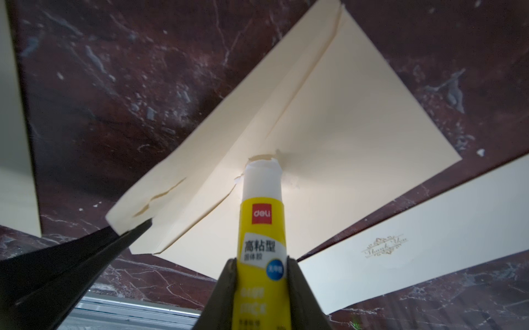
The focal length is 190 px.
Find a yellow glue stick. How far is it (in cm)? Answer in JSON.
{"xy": [261, 301], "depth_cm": 7.2}
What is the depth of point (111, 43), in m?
0.09
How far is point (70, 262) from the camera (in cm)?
8.9
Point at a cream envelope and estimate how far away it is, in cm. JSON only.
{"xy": [469, 227], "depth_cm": 14.3}
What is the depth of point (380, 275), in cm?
18.3
